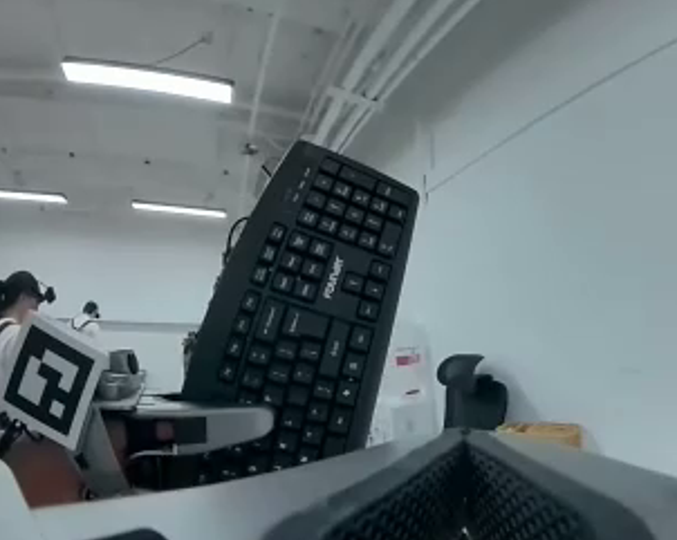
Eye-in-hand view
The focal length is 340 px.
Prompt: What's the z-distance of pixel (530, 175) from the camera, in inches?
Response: 46.2 in

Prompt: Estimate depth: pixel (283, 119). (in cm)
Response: 317.8 cm

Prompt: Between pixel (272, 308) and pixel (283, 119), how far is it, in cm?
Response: 324.9 cm

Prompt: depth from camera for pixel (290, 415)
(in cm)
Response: 27.8 cm

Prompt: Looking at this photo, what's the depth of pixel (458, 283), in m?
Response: 1.667 m

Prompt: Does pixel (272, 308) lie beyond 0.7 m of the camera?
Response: No

